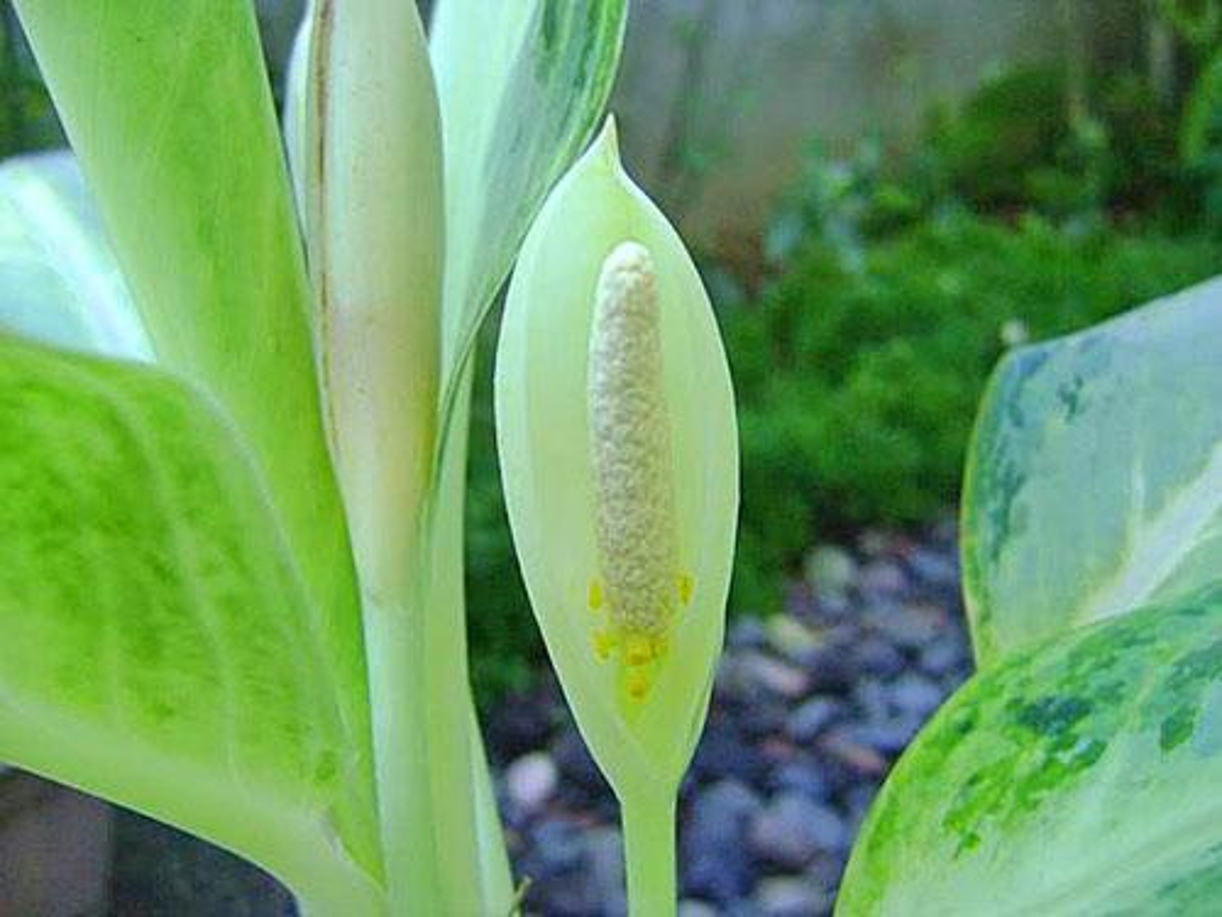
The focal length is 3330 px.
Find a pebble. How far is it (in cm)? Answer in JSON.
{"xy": [719, 844], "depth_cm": 126.8}
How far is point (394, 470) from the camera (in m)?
0.648
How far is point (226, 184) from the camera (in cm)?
64.2
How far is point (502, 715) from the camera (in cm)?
132.3
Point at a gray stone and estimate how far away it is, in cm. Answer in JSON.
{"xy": [795, 832], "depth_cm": 128.4}
